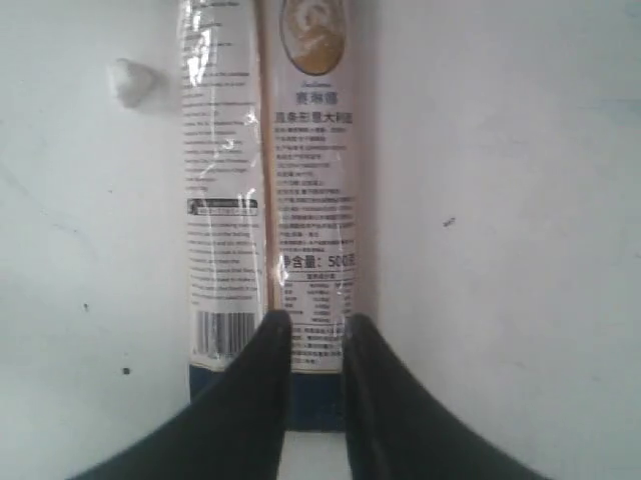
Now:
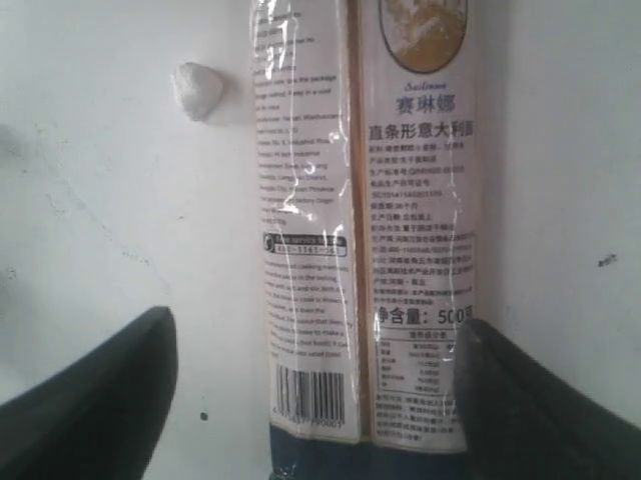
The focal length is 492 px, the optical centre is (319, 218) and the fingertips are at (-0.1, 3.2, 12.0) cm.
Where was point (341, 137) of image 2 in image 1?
[253, 120]
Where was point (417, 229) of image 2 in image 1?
[312, 192]
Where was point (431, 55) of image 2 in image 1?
[319, 62]
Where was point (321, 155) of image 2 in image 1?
[237, 134]
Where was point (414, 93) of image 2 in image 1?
[308, 89]
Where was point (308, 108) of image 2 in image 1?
[227, 96]
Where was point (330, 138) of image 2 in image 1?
[244, 121]
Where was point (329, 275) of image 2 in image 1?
[243, 231]
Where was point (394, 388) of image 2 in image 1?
[295, 321]
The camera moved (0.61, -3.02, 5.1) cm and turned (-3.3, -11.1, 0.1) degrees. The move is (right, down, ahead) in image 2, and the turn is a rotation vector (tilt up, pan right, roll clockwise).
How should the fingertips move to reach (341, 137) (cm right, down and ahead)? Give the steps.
In image 1: (253, 120)
Lens distortion: small
Without the rotation = (253, 120) rotated by (3.3, 11.1, -0.1) degrees = (348, 91)
Parallax in y = 91 − 137 = -46 px
Pixels from centre = 91 − 218 = -127 px
Depth = (focal length × move down − pixels from centre × move ahead) / parallax = (492 × (-3.02) − (-127) × 5.1) / (-46) = (-1485.84 − (-647.7)) / (-46) = -838.14 / (-46) = 18.2 cm
Right of the camera = (x − centre x) × depth / focal length = (341 − 319) × 18.2 / 492 = 0.8 cm
Down from the camera = (y − centre y) × depth / focal length = (137 − 218) × 18.2 / 492 = -3.0 cm
From the fingertips = (right, down, depth) − fingertips = (0.8, -3.0, 18.2) − (-0.1, 3.2, 12.0) = (0.9, -6.2, 6.2) cm
Would the fingertips close on that exact spot? no
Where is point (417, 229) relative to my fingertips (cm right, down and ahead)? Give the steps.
In image 1: (312, 192)
Lens distortion: small
Without the rotation = (312, 192) rotated by (3.3, 11.1, -0.1) degrees = (408, 163)
Parallax in y = 163 − 229 = -66 px
Pixels from centre = 163 − 218 = -55 px
Depth = (focal length × move down − pixels from centre × move ahead) / parallax = (492 × (-3.02) − (-55) × 5.1) / (-66) = (-1485.84 − (-280.5)) / (-66) = -1205.34 / (-66) = 18.3 cm
Right of the camera = (x − centre x) × depth / focal length = (417 − 319) × 18.3 / 492 = 3.6 cm
Down from the camera = (y − centre y) × depth / focal length = (229 − 218) × 18.3 / 492 = 0.4 cm
From the fingertips = (right, down, depth) − fingertips = (3.6, 0.4, 18.3) − (-0.1, 3.2, 12.0) = (3.7, -2.8, 6.3) cm
Would the fingertips close on that exact spot? no
